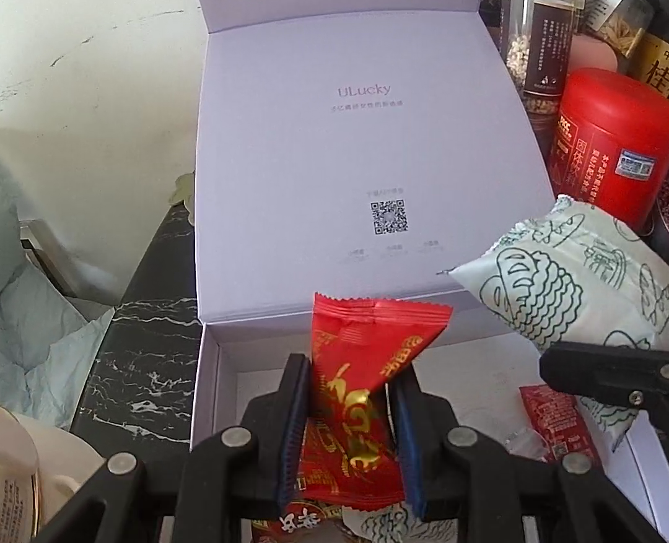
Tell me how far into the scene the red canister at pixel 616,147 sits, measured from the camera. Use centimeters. 19.4 centimeters, roughly.
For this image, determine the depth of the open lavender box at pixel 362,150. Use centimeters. Somewhere near 22.1 centimeters.
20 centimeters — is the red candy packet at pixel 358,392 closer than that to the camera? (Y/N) Y.
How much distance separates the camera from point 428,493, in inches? I'd estimate 2.6 inches.
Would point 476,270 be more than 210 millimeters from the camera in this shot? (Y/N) N.
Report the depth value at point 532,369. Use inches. 8.7 inches from the camera.
